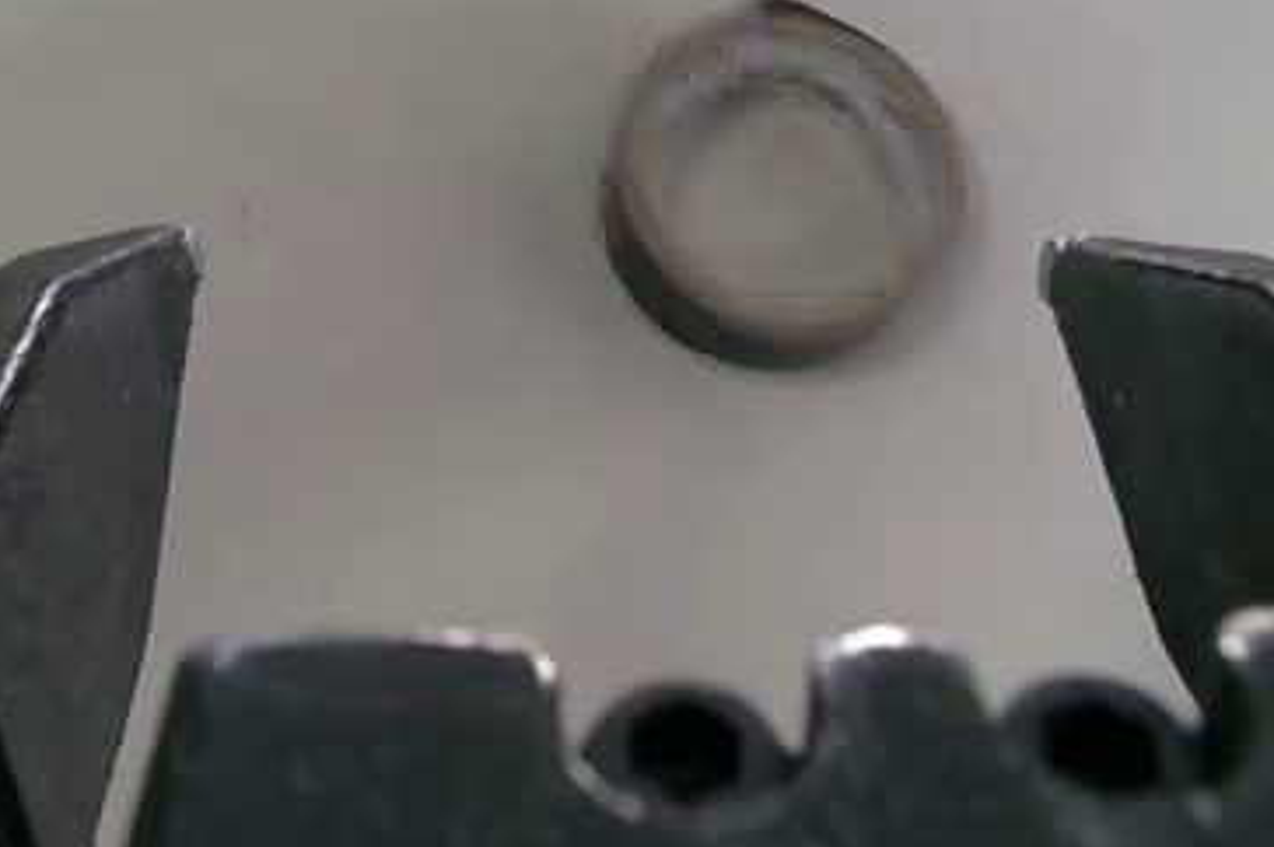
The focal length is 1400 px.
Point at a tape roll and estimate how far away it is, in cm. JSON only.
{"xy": [764, 57], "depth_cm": 20.0}
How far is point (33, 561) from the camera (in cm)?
6.7
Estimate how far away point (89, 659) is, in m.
0.073
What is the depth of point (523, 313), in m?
0.181
